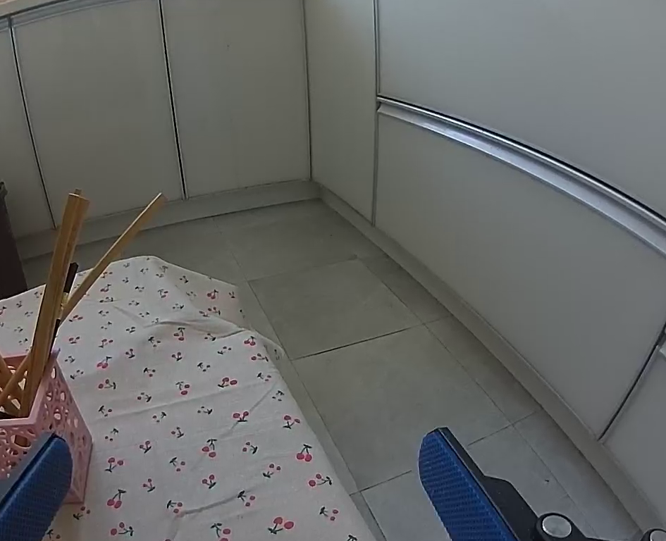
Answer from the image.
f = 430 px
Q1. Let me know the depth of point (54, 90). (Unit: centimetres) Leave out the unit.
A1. 91.0

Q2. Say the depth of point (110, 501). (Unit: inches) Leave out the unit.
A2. 10.3

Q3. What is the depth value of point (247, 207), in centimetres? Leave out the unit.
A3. 135.6

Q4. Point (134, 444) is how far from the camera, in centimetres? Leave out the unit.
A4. 31.3

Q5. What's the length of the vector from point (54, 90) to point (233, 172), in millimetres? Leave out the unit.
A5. 588

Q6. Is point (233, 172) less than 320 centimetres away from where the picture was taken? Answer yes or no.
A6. Yes

